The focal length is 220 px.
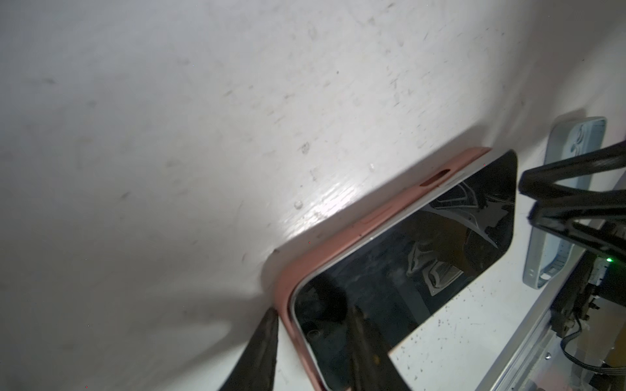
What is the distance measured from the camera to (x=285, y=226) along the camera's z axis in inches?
3.40

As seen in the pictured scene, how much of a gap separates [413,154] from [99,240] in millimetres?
121

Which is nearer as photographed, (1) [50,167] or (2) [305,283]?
(1) [50,167]

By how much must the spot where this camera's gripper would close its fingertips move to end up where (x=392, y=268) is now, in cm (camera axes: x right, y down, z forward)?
(3.7, -1.8, 0.6)

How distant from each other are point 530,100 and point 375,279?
0.154m

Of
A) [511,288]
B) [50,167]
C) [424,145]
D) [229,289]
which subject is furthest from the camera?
[511,288]

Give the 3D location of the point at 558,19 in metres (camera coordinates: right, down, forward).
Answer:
(0.153, -0.099, 0.136)

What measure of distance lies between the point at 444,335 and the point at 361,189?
0.147 meters

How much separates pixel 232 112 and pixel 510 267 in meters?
0.250

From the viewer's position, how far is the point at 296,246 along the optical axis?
0.299 ft

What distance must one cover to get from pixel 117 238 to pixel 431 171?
0.131m

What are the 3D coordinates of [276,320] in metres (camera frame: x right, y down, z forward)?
(-0.014, 0.047, 0.086)

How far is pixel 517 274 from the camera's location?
203mm

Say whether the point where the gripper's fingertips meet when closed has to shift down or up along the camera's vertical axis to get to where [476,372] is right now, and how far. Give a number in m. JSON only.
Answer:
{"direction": "down", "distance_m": 0.113}

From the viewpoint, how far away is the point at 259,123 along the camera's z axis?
72mm

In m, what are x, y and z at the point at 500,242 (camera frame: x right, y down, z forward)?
(0.114, 0.029, 0.133)

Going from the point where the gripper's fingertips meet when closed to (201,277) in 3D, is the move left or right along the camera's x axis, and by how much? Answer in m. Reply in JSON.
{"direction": "left", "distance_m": 0.038}

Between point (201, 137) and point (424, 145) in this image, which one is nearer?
point (201, 137)

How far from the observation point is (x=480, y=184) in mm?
112

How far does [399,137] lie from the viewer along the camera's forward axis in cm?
9.9

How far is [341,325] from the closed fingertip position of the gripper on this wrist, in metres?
0.014

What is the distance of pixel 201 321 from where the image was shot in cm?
8.1

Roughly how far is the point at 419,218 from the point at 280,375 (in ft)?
0.310

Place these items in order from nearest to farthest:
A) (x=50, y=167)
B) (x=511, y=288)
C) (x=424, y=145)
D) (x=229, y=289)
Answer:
(x=50, y=167) → (x=229, y=289) → (x=424, y=145) → (x=511, y=288)

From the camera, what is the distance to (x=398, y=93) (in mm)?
92

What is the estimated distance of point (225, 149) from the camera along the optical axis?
6.9 centimetres

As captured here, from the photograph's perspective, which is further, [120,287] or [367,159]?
[367,159]
